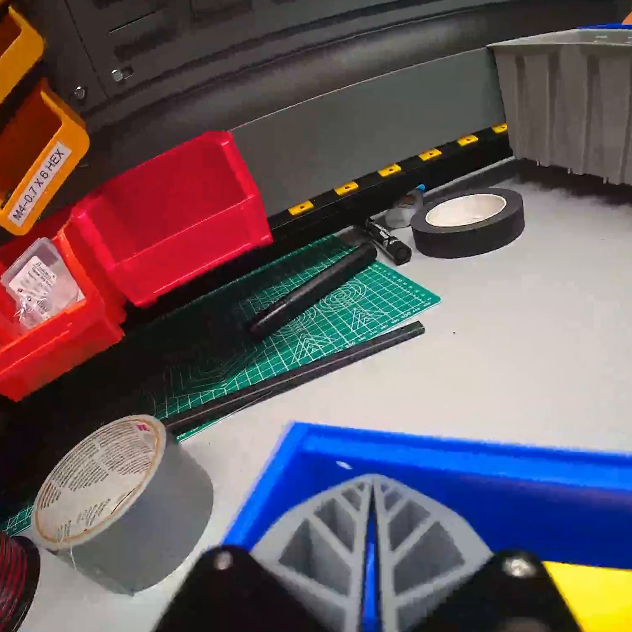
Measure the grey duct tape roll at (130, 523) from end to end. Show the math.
Actual size ~ 7.7 cm
Edges: (71, 564), (181, 447)
Size in pixels = sqrt((181 - 71)**2 + (564 - 447)**2) = 161 px
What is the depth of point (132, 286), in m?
0.228
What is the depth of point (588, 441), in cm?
18.9
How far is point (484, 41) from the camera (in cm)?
40.8
